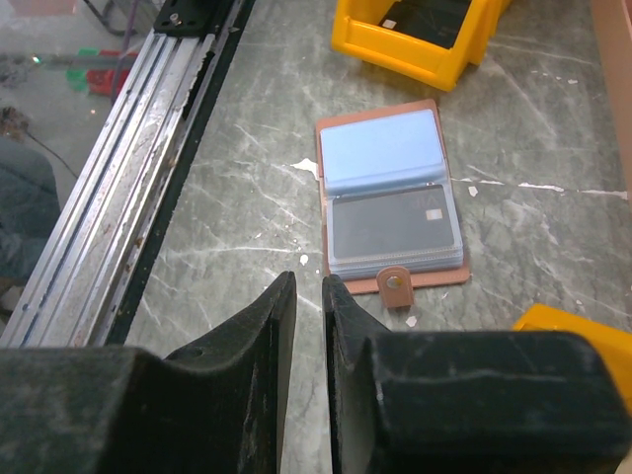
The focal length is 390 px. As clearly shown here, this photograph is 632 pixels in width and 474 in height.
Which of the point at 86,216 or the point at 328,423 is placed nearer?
the point at 328,423

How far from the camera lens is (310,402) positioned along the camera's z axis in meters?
0.269

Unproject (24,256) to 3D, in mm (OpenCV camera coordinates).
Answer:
(-716, 53, 919)

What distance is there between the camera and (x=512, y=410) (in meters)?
0.030

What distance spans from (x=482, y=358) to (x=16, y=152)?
112.0 cm

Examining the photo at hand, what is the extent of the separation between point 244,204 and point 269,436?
0.273 m

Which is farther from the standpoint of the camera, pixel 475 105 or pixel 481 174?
pixel 475 105

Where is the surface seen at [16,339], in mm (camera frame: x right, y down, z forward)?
(-270, 92, 337)

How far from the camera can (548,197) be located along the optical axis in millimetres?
286

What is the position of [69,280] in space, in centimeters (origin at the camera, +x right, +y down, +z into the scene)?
(-23.0, 4.2, 34.9)

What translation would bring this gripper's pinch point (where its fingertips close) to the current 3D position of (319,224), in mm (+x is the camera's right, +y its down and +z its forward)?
(0, -25, 169)

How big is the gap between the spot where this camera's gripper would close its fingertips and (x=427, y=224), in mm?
154

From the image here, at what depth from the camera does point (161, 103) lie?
409 millimetres

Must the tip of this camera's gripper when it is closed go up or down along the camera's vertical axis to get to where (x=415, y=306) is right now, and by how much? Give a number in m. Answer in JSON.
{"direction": "down", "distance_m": 0.035}

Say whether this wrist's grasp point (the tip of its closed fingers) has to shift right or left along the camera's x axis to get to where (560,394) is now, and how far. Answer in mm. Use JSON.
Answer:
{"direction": "right", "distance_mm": 22}

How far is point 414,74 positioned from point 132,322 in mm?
310

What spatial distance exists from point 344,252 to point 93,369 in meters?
0.255

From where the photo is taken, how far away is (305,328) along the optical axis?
0.947 ft

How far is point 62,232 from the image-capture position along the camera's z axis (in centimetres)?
37.1

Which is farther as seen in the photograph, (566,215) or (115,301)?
(115,301)

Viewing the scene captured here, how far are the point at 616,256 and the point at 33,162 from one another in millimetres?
1103

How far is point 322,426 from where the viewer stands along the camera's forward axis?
26.1 cm

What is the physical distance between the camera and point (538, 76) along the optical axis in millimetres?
325

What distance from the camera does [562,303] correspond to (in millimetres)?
258

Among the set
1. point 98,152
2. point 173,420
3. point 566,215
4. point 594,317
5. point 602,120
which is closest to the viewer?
point 173,420

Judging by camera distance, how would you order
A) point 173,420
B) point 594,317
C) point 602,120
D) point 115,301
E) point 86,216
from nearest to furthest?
point 173,420 < point 594,317 < point 602,120 < point 115,301 < point 86,216

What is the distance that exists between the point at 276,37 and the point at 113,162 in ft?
0.702
